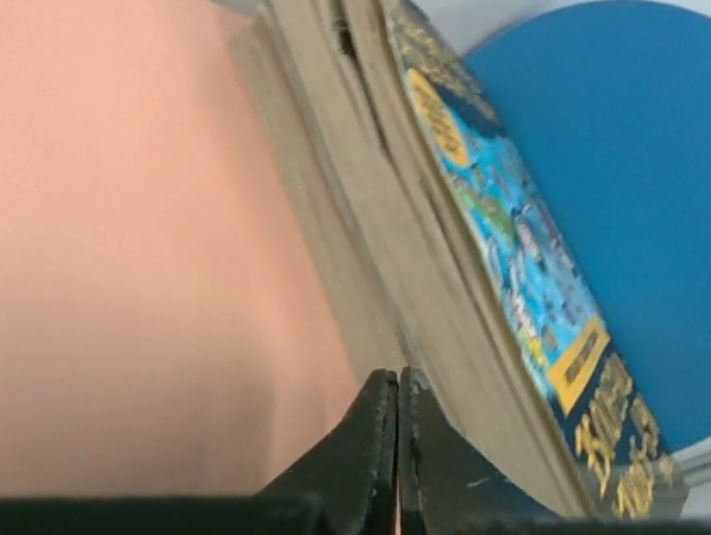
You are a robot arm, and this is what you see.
### Need the farther of pixel [231, 292] and pixel [330, 447] from the camera.
Pixel [231, 292]

### Based on this photo, what's the distance between pixel [538, 14] and pixel [406, 28]?
0.142 meters

### Taking depth into account, what's the distance between pixel [706, 116] and pixel [448, 349]?
0.165 meters

### At what distance from the camera does pixel [706, 116] appear?
0.255 meters

